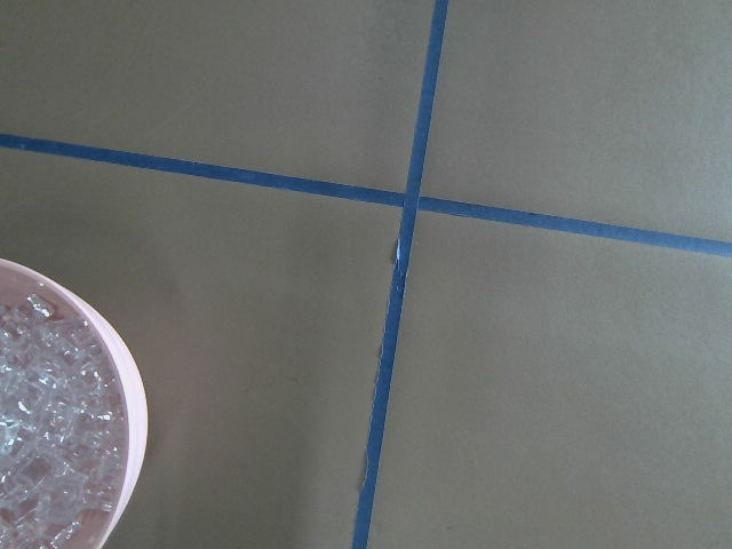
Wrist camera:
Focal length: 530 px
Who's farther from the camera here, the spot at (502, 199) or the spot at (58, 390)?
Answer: spot at (502, 199)
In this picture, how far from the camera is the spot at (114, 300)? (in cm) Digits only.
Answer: 37.9
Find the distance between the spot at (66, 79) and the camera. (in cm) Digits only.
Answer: 39.7
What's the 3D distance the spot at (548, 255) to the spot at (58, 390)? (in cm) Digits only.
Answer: 34.0
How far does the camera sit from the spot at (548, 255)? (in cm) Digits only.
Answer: 38.5
